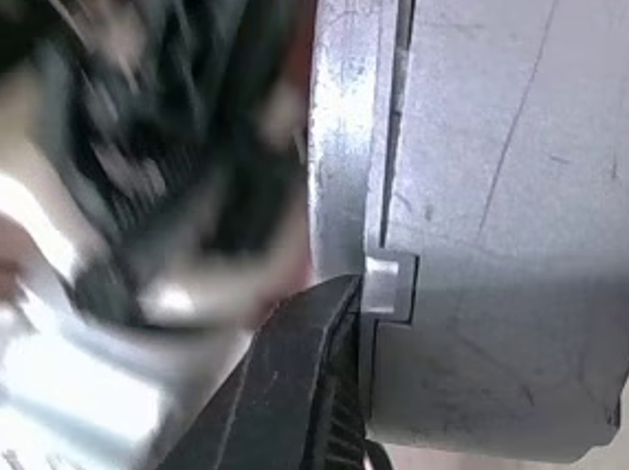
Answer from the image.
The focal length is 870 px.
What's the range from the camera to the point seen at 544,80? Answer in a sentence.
The distance between the lens and the point seen at 544,80 is 8.2 cm.
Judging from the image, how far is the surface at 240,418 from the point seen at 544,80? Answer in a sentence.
The surface at 240,418 and the point seen at 544,80 sit about 4.2 cm from each other.
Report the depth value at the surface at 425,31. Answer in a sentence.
The range from the camera to the surface at 425,31 is 8.3 cm.
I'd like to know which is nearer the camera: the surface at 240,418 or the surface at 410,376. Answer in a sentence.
In this photo, of the surface at 240,418 and the surface at 410,376, the one closer to the camera is the surface at 240,418.
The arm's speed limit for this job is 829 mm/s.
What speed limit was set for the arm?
829 mm/s
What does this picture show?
It shows a close-up of a black gripper finger beside a scratched silver-grey object, with a blurry, cluttered background on the left.
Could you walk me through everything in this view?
A scuffed silver-grey object with a small rectangular notch in its edge fills the right side, and a black gripper finger reaches up from the bottom to touch or nearly touch it. The left side is a blur of dark shapes, with bright white glare toward the lower left.
